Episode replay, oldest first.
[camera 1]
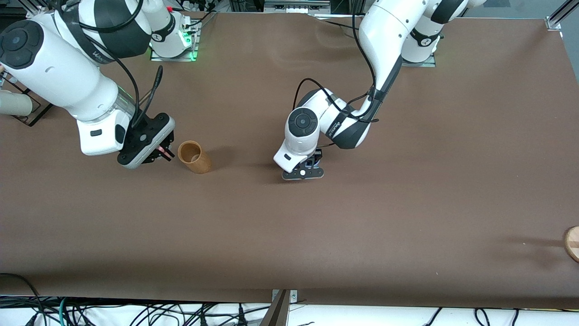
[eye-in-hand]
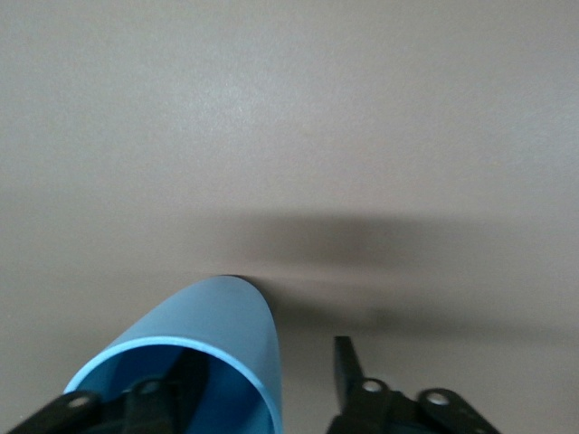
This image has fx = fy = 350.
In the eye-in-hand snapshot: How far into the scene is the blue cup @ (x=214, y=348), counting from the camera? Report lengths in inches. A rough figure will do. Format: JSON {"result_in": 5}
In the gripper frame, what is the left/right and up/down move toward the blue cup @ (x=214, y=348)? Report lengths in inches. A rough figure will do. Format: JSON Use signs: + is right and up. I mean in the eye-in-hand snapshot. {"right_in": -1, "up_in": 1}
